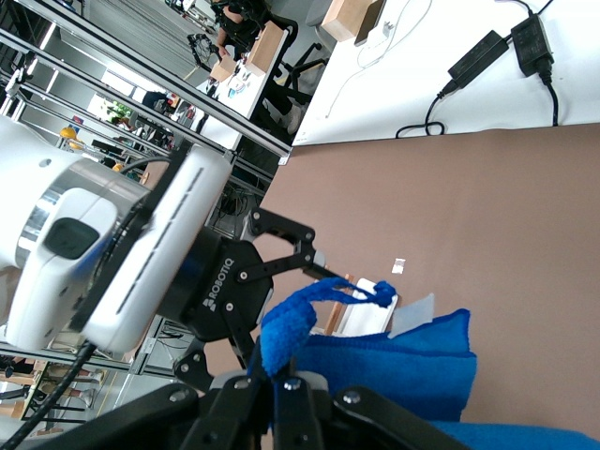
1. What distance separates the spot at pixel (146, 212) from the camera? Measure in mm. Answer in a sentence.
The depth is 171 mm.
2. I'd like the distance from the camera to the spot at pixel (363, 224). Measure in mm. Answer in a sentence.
The spot at pixel (363, 224) sits about 828 mm away.
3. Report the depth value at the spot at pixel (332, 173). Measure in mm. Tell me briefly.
Close to 1008 mm.
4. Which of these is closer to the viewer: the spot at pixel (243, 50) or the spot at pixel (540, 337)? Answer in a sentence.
I'd say the spot at pixel (540, 337).
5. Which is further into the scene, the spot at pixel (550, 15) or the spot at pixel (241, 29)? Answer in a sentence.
The spot at pixel (241, 29) lies farther out.
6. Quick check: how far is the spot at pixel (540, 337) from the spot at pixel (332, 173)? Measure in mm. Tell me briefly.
Best guess: 653 mm.
